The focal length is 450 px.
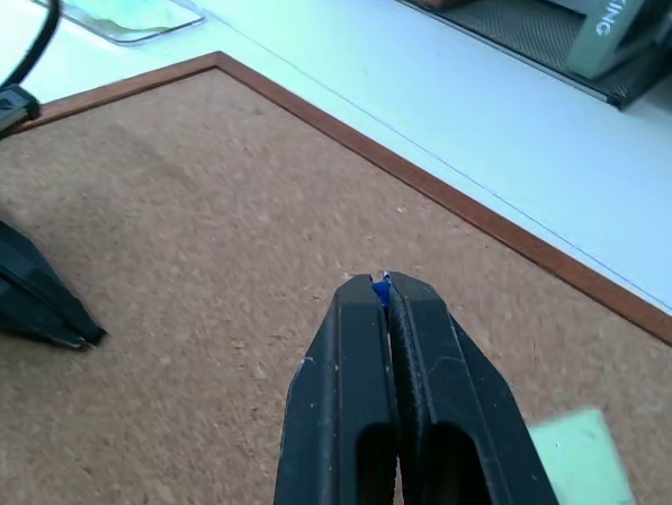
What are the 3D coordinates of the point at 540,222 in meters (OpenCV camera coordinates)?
(0.124, -0.018, 0.267)

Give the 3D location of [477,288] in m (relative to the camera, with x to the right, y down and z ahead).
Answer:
(0.068, 0.017, 0.211)

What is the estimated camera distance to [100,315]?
6.95 inches

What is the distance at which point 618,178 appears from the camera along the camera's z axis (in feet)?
1.025

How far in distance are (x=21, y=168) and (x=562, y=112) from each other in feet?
1.272

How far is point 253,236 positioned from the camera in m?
0.215

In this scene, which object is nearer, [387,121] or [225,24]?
[387,121]

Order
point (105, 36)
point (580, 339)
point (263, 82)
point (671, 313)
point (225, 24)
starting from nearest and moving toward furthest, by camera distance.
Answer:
point (580, 339) < point (671, 313) < point (263, 82) < point (105, 36) < point (225, 24)

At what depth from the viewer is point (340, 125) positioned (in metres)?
0.287

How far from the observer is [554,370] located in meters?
0.186

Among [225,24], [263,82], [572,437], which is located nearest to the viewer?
[572,437]

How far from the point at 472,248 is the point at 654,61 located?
0.341 metres

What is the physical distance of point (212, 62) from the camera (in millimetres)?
325

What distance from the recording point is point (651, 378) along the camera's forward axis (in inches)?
7.45

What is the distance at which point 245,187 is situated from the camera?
238 mm

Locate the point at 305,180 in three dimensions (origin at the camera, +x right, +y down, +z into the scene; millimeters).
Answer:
(-17, -40, 248)

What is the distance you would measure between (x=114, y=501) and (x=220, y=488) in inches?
1.25

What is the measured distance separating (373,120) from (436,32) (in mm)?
195

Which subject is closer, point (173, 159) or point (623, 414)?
point (623, 414)

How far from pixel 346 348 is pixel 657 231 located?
292mm

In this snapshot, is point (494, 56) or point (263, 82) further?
point (494, 56)

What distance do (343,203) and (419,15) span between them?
1.113 ft

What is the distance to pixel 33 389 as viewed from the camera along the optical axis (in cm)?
15.4
